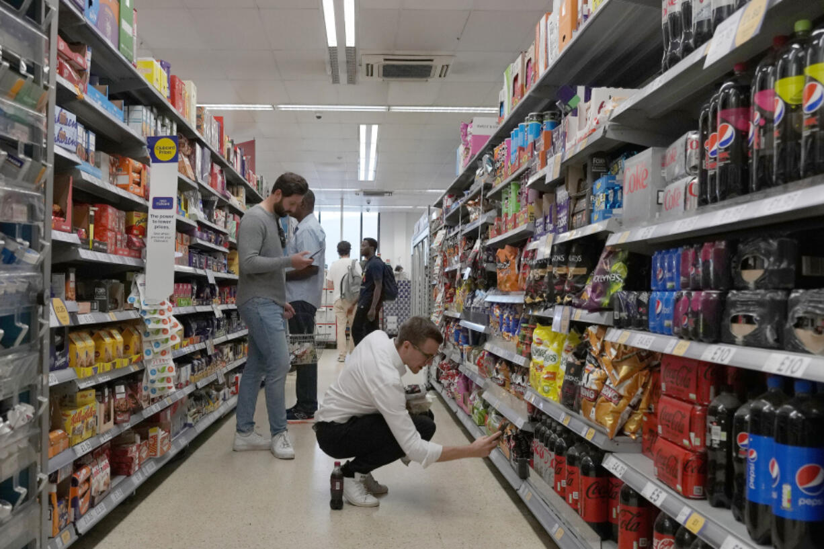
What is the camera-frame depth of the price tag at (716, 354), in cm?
141.0
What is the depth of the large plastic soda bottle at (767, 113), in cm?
133.4
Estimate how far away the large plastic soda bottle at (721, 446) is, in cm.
152.1
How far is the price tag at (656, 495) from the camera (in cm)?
167.8
